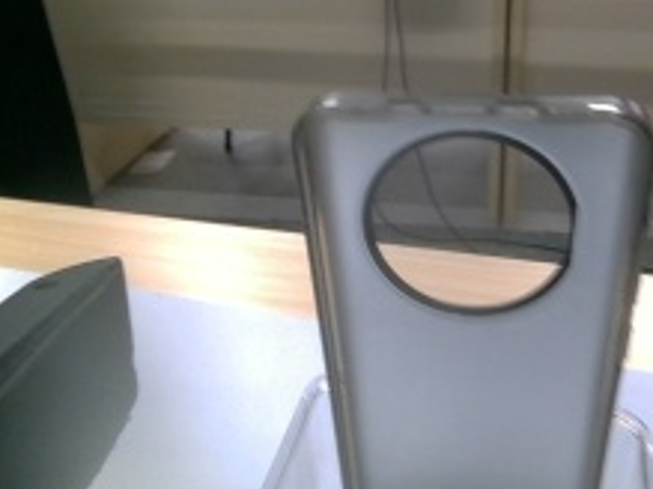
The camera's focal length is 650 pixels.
Operator: Looking at this photo, is the translucent grey phone case near (469, 404) or point (490, 111) farther from where the picture was taken?
Robot: The translucent grey phone case near (469, 404)
Operator: Report the point-to-point distance between point (636, 263) and the translucent grey phone case near (469, 404). Answer in meters.
Robot: About 0.06 m
Operator: camera to point (645, 37) distance pls
Answer in meters.
Robot: About 1.21 m
Operator: Say whether point (61, 114) is located less than 3 m from the camera that shot this. (yes/no)
Robot: Yes
Operator: what depth is point (511, 123) at
Answer in meters.
Robot: About 0.14 m
